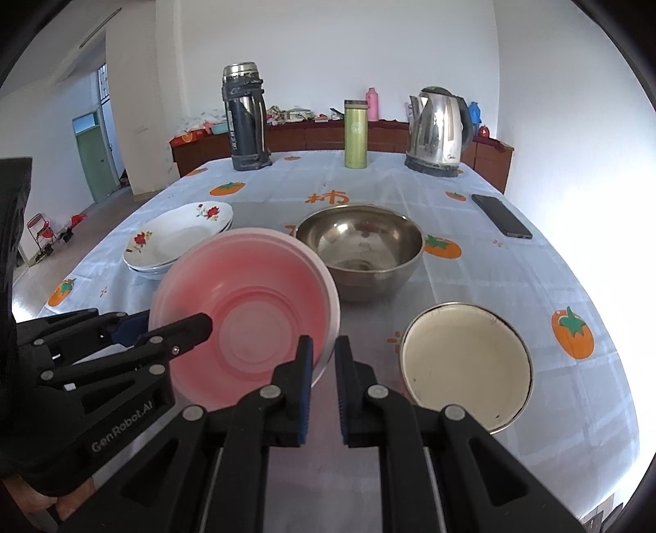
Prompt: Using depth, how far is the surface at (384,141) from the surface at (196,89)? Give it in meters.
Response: 2.30 m

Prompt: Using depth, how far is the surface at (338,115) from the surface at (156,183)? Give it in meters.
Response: 2.76 m

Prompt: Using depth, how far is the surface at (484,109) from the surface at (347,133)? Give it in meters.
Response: 2.47 m

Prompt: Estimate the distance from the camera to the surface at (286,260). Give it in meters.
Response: 0.16 m

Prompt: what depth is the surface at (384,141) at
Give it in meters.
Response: 1.95 m

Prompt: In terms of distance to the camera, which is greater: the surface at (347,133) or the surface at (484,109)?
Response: The surface at (484,109)

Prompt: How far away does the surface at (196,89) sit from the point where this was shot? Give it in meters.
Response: 2.07 m

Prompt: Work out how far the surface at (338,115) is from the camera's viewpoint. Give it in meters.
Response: 2.11 m

